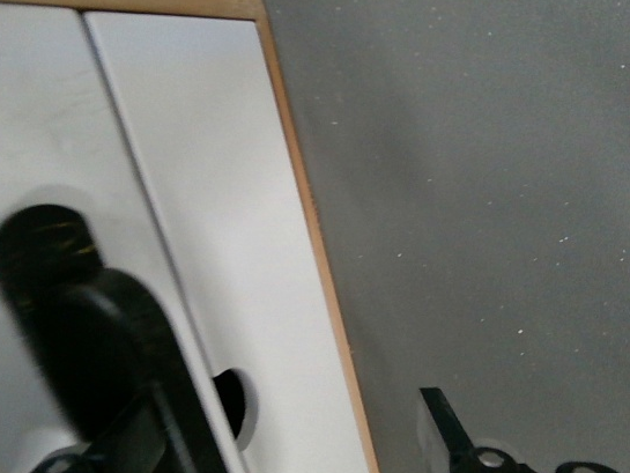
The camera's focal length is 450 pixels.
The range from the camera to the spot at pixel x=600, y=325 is 0.22m.
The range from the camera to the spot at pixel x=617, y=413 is 0.23m.
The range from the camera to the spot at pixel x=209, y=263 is 0.18m.
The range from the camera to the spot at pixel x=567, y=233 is 0.21m.
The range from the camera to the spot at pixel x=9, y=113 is 0.12m.
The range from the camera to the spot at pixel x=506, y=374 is 0.25m.
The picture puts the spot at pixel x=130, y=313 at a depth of 0.12m.
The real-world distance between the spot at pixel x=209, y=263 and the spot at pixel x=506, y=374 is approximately 0.18m.
